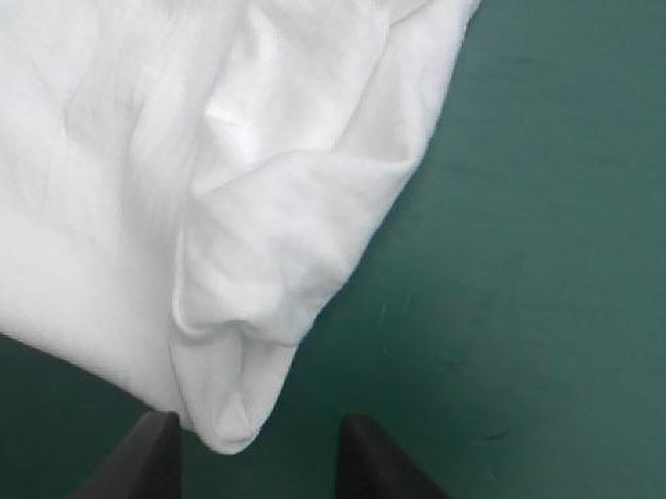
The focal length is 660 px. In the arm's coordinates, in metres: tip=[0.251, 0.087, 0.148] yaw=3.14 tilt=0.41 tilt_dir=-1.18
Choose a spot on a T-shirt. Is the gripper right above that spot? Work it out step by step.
T-shirt: at (27, 172)
Where the gripper would land: (293, 403)
Gap right in the image ≈ -0.080 m
Gap up in the image ≈ 0.067 m
Image right, in the arm's axes = (cos(yaw), sin(yaw)) = (cos(3.14), sin(3.14)) = (-1.000, 0.002)
Image up, in the arm's axes = (-sin(yaw), cos(yaw)) = (-0.002, -1.000)
Move = gap right * image right + gap up * image up = -0.080 * (-1.000, 0.002) + 0.067 * (-0.002, -1.000) = (0.080, -0.067) m
Target = tip + move = (0.251, 0.087) + (0.080, -0.067) = (0.331, 0.020) m
Length of the move = sqrt(0.080^2 + (-0.067)^2) = 0.104 m
Lined up (within 0.02 m)? 0.104 >= 0.02, so no
